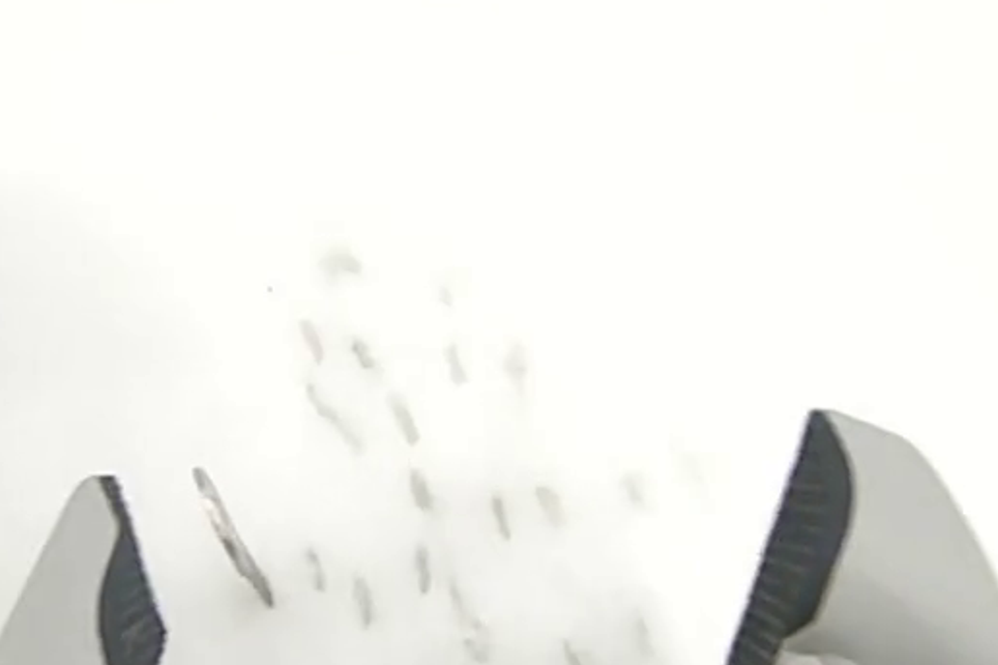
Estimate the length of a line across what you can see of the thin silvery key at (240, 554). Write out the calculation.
True size ≈ 2.9 cm
Opposite edges: (193, 469), (268, 606)
Size in pixels = sqrt((268 - 193)^2 + (606 - 469)^2) = 156 px
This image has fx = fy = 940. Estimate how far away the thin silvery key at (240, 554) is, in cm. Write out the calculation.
Depth = focal length * true size / size in pixels = 940 * 2.9 / 156 = 17.5 cm
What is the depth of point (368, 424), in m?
0.175
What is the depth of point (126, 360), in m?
0.175
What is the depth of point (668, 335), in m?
0.186
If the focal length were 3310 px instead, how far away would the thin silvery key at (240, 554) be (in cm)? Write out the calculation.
Depth = focal length * true size / size in pixels = 3310 * 2.9 / 156 = 61.5 cm
